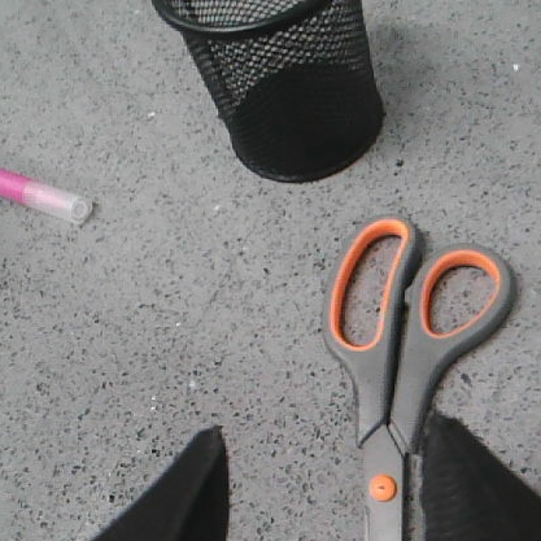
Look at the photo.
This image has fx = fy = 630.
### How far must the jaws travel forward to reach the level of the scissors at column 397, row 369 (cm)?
about 13.4 cm

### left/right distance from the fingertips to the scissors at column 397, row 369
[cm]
right by 2.9 cm

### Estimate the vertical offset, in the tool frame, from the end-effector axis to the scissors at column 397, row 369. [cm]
down by 4.7 cm

